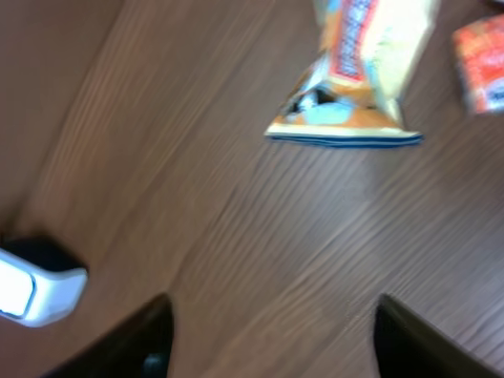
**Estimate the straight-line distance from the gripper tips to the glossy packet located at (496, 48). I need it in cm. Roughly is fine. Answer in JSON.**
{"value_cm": 31}

